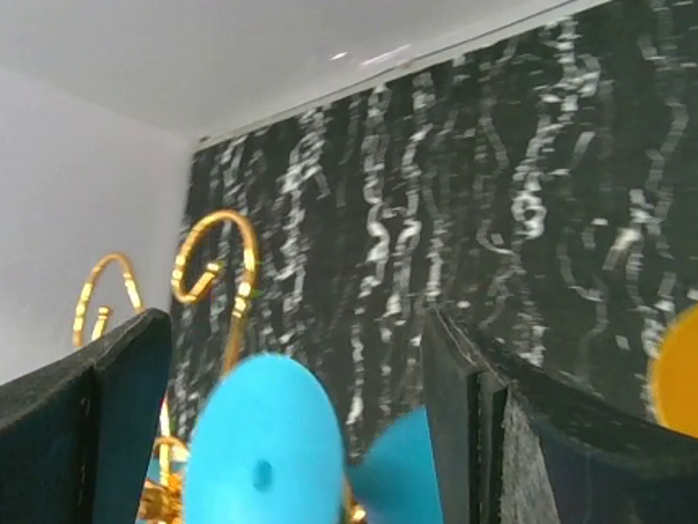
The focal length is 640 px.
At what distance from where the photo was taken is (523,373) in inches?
4.00

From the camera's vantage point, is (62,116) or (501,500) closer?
(501,500)

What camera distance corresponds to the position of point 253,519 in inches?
7.69

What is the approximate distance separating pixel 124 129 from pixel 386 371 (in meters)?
0.562

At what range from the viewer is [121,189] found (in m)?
0.914

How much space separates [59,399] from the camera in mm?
87

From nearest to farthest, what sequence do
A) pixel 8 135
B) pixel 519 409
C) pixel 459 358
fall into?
pixel 519 409
pixel 459 358
pixel 8 135

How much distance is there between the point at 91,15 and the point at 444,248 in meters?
0.465

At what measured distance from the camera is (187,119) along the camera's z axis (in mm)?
918

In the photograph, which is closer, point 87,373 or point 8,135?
point 87,373

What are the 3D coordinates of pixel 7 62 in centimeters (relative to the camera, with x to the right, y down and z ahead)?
(-44.0, -25.6, 79.9)

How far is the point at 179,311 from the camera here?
2.934 ft

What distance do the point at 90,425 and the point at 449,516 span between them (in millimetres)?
67

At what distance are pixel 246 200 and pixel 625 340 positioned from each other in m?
0.522

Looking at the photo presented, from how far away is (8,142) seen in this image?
2.634ft

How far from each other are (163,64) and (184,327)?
349 millimetres

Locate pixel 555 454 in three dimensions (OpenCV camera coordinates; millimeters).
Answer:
(22, 21, 70)

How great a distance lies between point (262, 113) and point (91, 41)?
0.228 meters

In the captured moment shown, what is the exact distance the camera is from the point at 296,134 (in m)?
0.800

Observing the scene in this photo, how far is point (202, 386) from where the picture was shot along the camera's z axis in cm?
81.5

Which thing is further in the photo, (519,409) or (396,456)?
(396,456)

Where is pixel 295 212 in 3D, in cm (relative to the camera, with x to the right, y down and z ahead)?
(-6.5, -6.0, 76.7)

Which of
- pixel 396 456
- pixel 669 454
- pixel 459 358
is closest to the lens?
pixel 669 454
